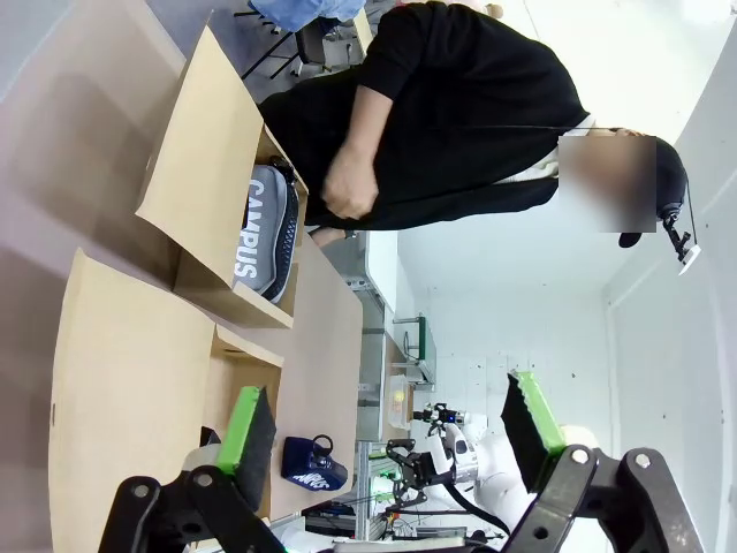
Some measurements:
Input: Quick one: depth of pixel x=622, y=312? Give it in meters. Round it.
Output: 3.42 m
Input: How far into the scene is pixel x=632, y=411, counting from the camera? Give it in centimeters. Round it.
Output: 302 cm
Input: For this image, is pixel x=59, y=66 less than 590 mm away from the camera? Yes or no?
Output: yes
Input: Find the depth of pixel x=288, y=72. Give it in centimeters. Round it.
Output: 257 cm
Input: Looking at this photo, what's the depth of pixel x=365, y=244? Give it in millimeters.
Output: 1521 mm
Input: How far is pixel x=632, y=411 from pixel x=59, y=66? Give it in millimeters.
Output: 4010 mm
